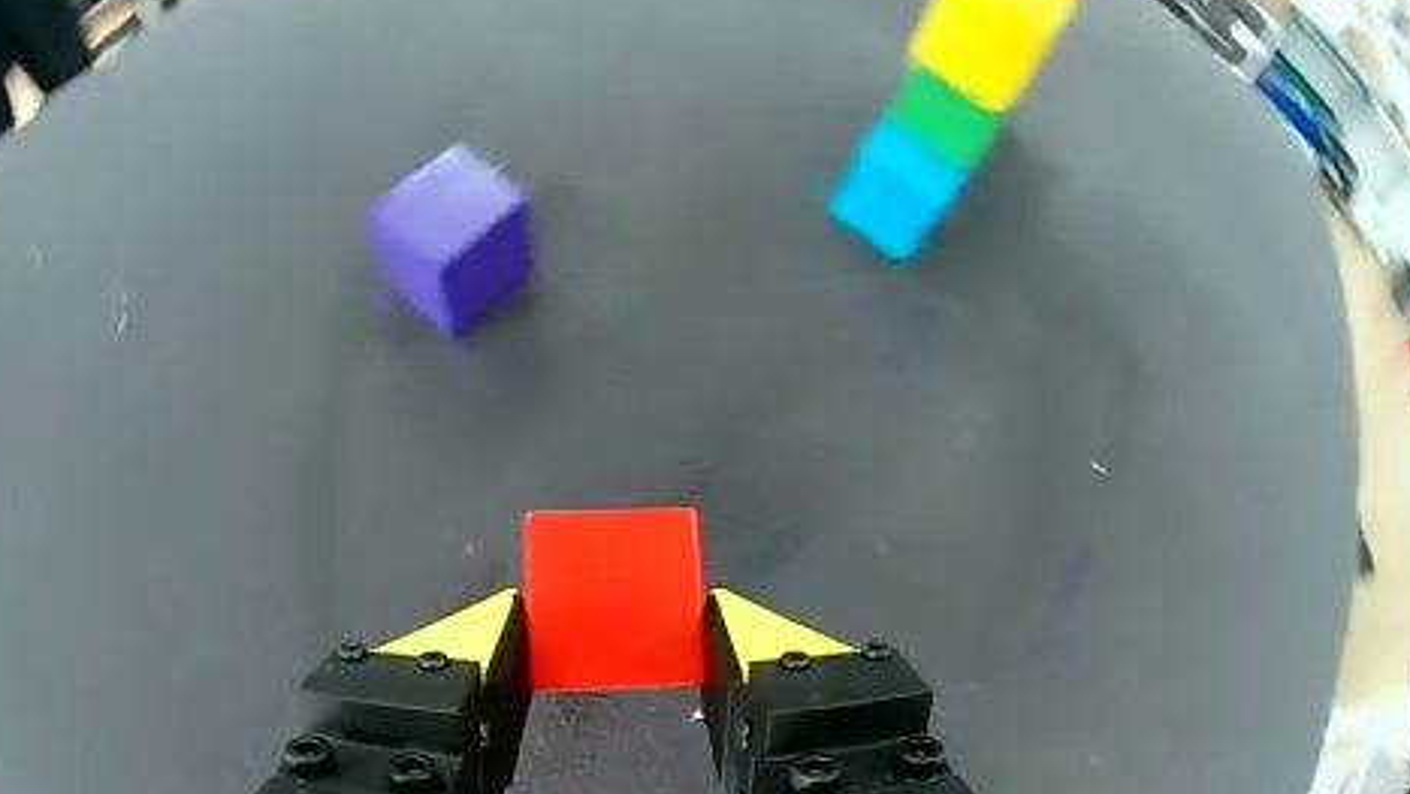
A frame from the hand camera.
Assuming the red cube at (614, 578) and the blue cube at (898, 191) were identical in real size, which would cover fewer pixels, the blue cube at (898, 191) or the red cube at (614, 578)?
the blue cube
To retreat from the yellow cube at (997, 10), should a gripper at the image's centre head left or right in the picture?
left
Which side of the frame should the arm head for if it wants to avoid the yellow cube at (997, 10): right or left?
left
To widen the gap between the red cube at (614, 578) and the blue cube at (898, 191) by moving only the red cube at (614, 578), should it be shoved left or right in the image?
left
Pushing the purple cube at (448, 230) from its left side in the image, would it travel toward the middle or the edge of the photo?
the middle
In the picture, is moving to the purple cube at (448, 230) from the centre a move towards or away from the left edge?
towards
